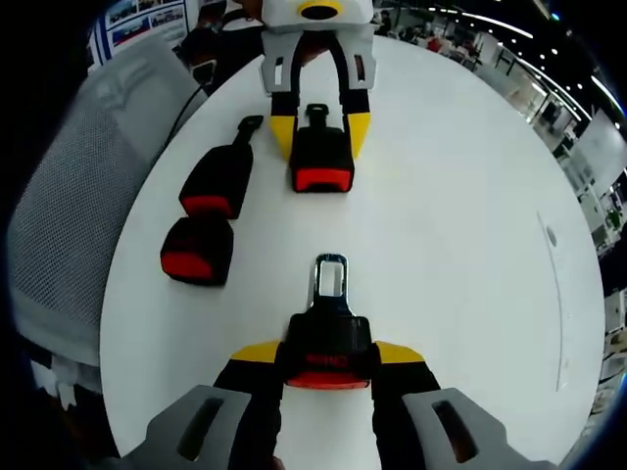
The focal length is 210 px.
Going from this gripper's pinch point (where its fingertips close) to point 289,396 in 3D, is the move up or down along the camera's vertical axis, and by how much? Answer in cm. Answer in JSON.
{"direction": "down", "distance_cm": 4.4}

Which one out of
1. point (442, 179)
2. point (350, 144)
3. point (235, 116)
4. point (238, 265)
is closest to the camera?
point (238, 265)

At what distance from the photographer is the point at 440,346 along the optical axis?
0.441 ft

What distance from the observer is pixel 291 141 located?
6.82 inches

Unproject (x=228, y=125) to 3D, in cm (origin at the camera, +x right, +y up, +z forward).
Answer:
(-12.2, 15.8, 22.8)

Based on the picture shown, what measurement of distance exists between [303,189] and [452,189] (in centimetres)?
17.4

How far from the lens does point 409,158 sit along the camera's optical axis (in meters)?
0.219

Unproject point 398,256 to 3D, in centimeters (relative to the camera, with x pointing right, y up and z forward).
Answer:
(6.5, -1.0, 16.5)

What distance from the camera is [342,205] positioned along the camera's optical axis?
0.182m

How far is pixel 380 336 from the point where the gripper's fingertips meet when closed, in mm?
43

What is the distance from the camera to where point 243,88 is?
0.283 metres

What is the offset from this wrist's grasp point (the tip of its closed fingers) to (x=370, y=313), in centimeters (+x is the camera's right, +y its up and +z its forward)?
(3.4, 1.0, 1.9)

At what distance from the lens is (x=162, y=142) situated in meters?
0.222

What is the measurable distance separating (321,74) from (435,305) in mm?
438

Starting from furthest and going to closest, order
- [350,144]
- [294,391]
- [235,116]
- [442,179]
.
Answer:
[235,116] → [442,179] → [350,144] → [294,391]

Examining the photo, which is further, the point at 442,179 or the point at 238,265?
the point at 442,179

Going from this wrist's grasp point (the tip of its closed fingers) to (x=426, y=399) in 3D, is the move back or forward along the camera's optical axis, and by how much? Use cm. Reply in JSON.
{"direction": "back", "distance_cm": 7.5}

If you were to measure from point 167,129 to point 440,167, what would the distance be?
15.80 inches

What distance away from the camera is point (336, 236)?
168 millimetres

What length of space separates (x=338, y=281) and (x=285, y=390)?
0.089 metres

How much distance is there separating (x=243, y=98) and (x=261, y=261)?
286 millimetres

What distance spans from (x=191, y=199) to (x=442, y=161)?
285 mm

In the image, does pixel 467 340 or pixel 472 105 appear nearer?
pixel 467 340

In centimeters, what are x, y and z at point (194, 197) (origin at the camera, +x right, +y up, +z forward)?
(-9.7, 3.6, 13.8)

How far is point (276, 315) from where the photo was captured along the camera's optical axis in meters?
0.140

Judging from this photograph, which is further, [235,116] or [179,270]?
[235,116]

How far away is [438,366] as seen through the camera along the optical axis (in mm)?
127
